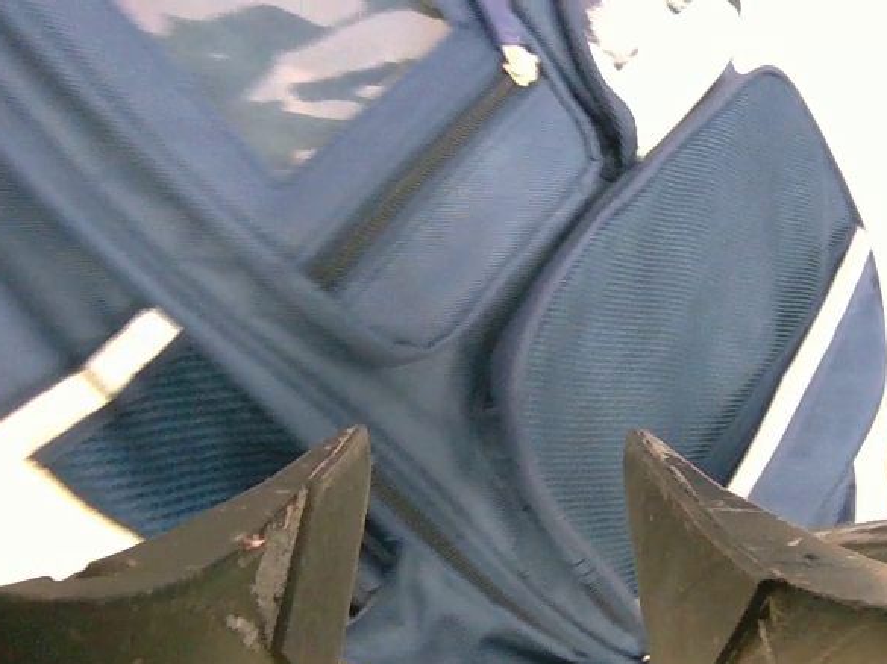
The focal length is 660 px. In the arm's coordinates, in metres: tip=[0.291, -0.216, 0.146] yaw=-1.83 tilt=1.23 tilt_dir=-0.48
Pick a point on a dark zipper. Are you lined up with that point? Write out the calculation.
Dark zipper: pixel (331, 269)
Where the gripper would land if lowered straight down: (385, 477)
Gap right in the picture ≈ -0.030 m
Gap up in the picture ≈ 0.051 m
Picture right, in the arm's axes = (cos(yaw), sin(yaw)) = (cos(-1.83), sin(-1.83)) = (-0.256, -0.967)
Picture up, in the arm's axes = (-sin(yaw), cos(yaw)) = (0.967, -0.256)
Move = gap right · picture right + gap up · picture up = -0.030 · (-0.256, -0.967) + 0.051 · (0.967, -0.256) = (0.057, 0.016) m
Target = tip + move = (0.291, -0.216) + (0.057, 0.016) = (0.348, -0.200) m
Length of the move = √(0.057² + 0.016²) = 0.059 m
Lined up (within 0.02 m)? 0.059 ≥ 0.02, so no
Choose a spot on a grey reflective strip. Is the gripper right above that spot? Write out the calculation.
Grey reflective strip: pixel (67, 402)
Where the gripper would land if lowered straight down: (385, 477)
Gap right in the picture ≈ -0.085 m
Gap up in the picture ≈ 0.016 m
Picture right, in the arm's axes = (cos(yaw), sin(yaw)) = (cos(-1.83), sin(-1.83)) = (-0.256, -0.967)
Picture up, in the arm's axes = (-sin(yaw), cos(yaw)) = (0.967, -0.256)
Move = gap right · picture right + gap up · picture up = -0.085 · (-0.256, -0.967) + 0.016 · (0.967, -0.256) = (0.037, 0.078) m
Target = tip + move = (0.291, -0.216) + (0.037, 0.078) = (0.328, -0.138) m
Length of the move = √(0.037² + 0.078²) = 0.086 m
Lined up (within 0.02 m)? 0.086 ≥ 0.02, so no
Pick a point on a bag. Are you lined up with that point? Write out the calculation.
Bag: pixel (285, 170)
Where the gripper would land if lowered straight down: (385, 477)
Gap right in the picture ≈ -0.045 m
Gap up in the picture ≈ 0.074 m
Picture right, in the arm's axes = (cos(yaw), sin(yaw)) = (cos(-1.83), sin(-1.83)) = (-0.256, -0.967)
Picture up, in the arm's axes = (-sin(yaw), cos(yaw)) = (0.967, -0.256)
Move = gap right · picture right + gap up · picture up = -0.045 · (-0.256, -0.967) + 0.074 · (0.967, -0.256) = (0.083, 0.025) m
Target = tip + move = (0.291, -0.216) + (0.083, 0.025) = (0.374, -0.191) m
Length of the move = √(0.083² + 0.025²) = 0.087 m
Lined up (within 0.02 m)? 0.087 ≥ 0.02, so no
